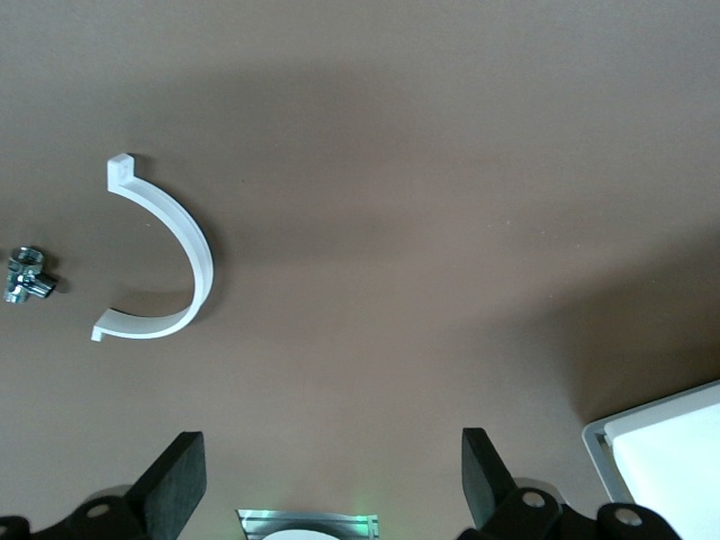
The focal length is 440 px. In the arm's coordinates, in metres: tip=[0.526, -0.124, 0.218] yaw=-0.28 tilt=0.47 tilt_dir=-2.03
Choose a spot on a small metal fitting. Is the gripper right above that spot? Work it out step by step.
Small metal fitting: at (28, 276)
Spot straight below the gripper: (372, 207)
Gap right in the image ~ -0.318 m
Gap up in the image ~ -0.063 m
Image right, in the arm's axes = (cos(yaw), sin(yaw)) = (cos(-0.28), sin(-0.28)) = (0.961, -0.276)
Image up, in the arm's axes = (-sin(yaw), cos(yaw)) = (0.276, 0.961)
Move = gap right * image right + gap up * image up = -0.318 * (0.961, -0.276) + (-0.063) * (0.276, 0.961) = (-0.323, 0.027) m
Goal = tip + move = (0.526, -0.124) + (-0.323, 0.027) = (0.203, -0.097) m
Length of the move = sqrt((-0.323)**2 + 0.027**2) = 0.324 m
Lined up (within 0.02 m)? 0.324 >= 0.02, so no
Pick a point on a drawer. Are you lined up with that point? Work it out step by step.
Drawer: at (664, 450)
Spot straight below the gripper: (372, 207)
Gap right in the image ~ 0.289 m
Gap up in the image ~ -0.236 m
Image right, in the arm's axes = (cos(yaw), sin(yaw)) = (cos(-0.28), sin(-0.28)) = (0.961, -0.276)
Image up, in the arm's axes = (-sin(yaw), cos(yaw)) = (0.276, 0.961)
Move = gap right * image right + gap up * image up = 0.289 * (0.961, -0.276) + (-0.236) * (0.276, 0.961) = (0.213, -0.307) m
Goal = tip + move = (0.526, -0.124) + (0.213, -0.307) = (0.739, -0.431) m
Length of the move = sqrt(0.213**2 + (-0.307)**2) = 0.374 m
Lined up (within 0.02 m)? 0.374 >= 0.02, so no
